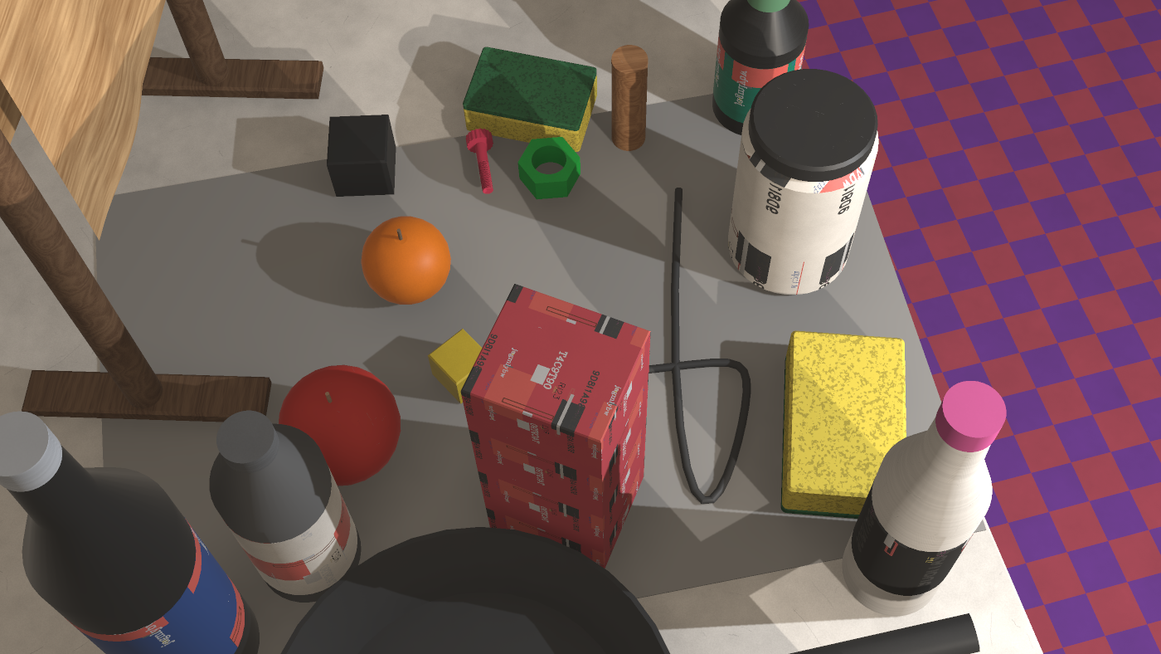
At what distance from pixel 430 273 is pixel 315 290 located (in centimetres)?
9.6

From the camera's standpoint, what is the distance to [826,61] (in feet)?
6.318

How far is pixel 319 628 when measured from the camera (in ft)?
2.713

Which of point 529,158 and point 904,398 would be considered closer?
point 904,398

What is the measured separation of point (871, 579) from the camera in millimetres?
826

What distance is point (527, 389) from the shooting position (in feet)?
2.358

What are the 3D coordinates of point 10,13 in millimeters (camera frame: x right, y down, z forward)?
(-276, -152, 683)

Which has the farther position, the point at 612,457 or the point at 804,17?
the point at 804,17

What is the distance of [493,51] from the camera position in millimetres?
1035

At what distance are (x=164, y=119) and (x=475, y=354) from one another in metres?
0.327

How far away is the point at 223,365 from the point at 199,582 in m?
0.244

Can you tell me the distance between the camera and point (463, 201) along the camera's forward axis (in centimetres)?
101.1

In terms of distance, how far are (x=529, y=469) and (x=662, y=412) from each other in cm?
17.5

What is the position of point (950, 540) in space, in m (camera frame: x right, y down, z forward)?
(0.196, 0.113, 0.745)

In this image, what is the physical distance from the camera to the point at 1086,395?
66.03 inches

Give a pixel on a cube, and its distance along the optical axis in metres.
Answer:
(361, 155), 0.981 metres

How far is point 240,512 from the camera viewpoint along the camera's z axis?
2.487 ft

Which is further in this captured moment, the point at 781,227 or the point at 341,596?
the point at 781,227
